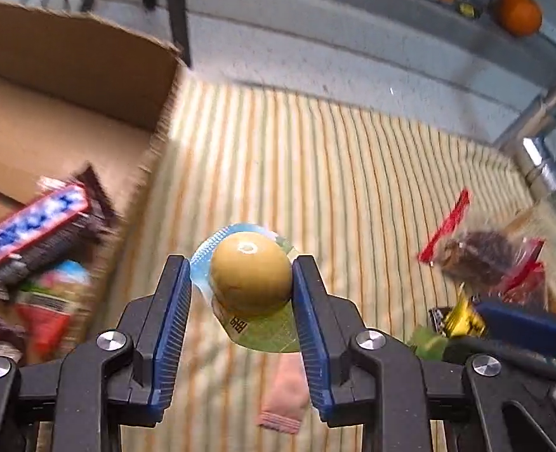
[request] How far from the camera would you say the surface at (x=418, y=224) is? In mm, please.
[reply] 264 mm
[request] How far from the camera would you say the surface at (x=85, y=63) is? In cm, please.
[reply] 19.2 cm
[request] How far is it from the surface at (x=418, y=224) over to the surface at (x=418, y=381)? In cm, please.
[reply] 20.6 cm
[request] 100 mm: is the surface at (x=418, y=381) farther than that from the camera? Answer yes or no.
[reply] No
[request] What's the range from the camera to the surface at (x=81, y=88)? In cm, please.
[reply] 20.5 cm
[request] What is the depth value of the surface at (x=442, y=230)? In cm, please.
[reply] 24.7 cm
